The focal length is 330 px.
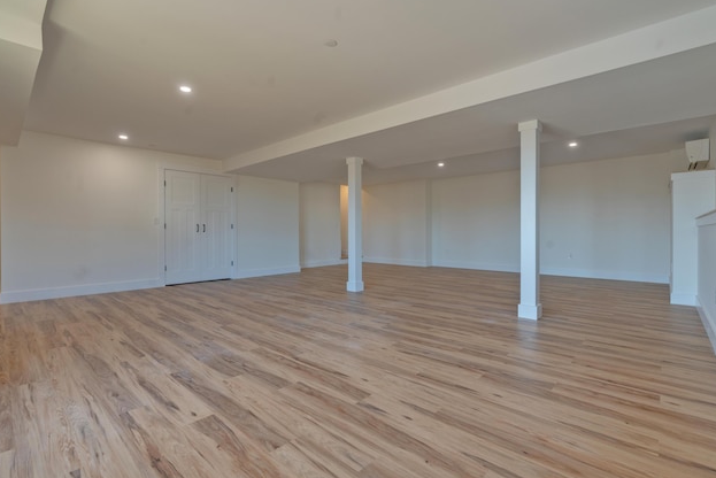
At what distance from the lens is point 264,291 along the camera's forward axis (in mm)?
5716

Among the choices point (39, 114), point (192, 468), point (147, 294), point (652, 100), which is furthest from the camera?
point (147, 294)

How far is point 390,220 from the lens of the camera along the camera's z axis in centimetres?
1005

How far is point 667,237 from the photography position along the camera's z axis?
605 centimetres

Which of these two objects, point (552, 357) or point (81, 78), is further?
point (81, 78)

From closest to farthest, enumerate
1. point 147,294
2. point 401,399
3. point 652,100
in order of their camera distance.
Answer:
point 401,399 < point 652,100 < point 147,294

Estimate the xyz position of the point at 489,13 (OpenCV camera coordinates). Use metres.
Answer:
(0.91, -1.57, 2.30)

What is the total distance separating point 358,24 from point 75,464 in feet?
9.85

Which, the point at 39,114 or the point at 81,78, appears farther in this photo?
the point at 39,114

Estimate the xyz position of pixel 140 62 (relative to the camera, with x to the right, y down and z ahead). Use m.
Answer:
(-1.93, -1.57, 2.95)

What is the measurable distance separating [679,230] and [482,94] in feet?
11.4

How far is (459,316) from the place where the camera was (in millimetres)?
3923

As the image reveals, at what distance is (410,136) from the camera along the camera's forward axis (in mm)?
4485

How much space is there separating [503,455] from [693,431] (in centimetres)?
102

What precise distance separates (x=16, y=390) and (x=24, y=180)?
4.29 metres

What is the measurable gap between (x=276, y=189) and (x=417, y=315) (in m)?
5.27

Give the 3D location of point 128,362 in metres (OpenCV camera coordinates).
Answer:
(-1.79, 0.96, 2.60)

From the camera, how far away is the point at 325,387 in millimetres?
2155

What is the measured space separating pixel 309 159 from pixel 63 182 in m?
3.85

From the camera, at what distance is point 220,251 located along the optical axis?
705 centimetres

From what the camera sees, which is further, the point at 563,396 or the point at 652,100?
the point at 652,100

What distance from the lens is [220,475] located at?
1375mm

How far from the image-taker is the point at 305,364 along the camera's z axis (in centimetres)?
253
